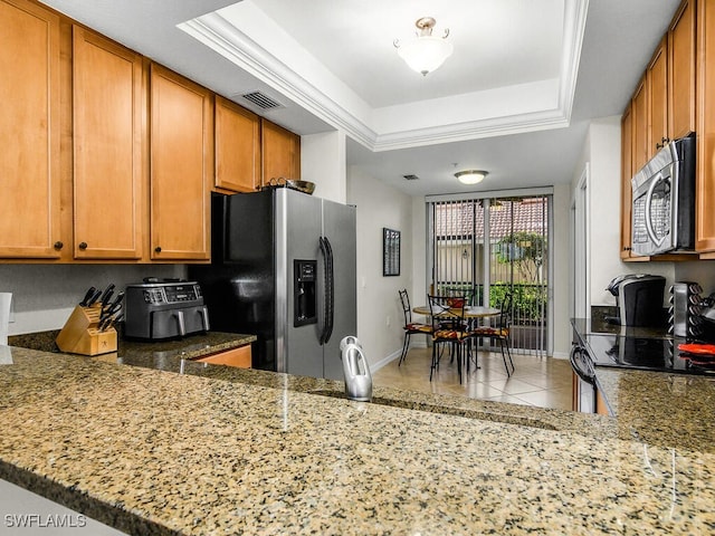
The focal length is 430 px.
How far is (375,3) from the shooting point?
7.39 ft

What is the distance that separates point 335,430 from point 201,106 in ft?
7.71

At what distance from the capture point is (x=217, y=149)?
2586 millimetres

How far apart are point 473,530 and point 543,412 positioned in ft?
2.33

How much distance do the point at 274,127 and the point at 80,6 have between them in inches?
56.9

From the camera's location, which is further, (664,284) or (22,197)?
(664,284)

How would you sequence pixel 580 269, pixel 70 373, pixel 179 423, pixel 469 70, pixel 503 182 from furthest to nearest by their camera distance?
pixel 503 182, pixel 580 269, pixel 469 70, pixel 70 373, pixel 179 423

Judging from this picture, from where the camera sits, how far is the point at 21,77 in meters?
1.65

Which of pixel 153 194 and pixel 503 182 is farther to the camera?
pixel 503 182

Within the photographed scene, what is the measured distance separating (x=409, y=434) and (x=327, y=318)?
6.85ft

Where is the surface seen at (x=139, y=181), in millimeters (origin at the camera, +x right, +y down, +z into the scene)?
(-1087, -431, 2119)

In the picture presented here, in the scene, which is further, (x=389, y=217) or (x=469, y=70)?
(x=389, y=217)

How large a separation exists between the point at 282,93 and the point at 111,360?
5.70ft

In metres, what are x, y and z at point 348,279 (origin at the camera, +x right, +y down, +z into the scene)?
(-0.07, 0.08, 3.01)

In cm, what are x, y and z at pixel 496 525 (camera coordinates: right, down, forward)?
(14, 26, 42)

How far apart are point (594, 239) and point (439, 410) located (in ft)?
8.07

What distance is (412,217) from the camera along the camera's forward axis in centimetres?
647

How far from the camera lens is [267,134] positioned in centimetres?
303

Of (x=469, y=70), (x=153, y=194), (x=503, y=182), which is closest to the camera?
(x=153, y=194)

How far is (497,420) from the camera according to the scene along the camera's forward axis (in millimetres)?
996

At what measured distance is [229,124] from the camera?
2.69 meters

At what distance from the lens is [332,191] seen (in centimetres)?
327

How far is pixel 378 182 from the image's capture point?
5121 millimetres
